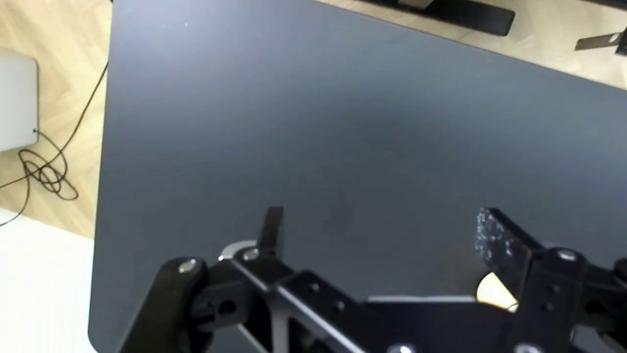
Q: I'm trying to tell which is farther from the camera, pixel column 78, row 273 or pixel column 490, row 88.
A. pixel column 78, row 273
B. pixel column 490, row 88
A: A
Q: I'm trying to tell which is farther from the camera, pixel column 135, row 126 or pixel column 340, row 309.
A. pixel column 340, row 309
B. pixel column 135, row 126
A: B
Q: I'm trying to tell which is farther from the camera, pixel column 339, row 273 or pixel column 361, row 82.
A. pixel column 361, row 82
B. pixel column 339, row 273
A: B
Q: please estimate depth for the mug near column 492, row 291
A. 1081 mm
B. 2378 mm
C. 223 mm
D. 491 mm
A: D
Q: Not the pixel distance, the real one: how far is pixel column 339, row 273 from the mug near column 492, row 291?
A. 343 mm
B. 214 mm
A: B
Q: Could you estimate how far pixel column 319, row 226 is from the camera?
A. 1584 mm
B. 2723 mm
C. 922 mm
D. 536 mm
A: D
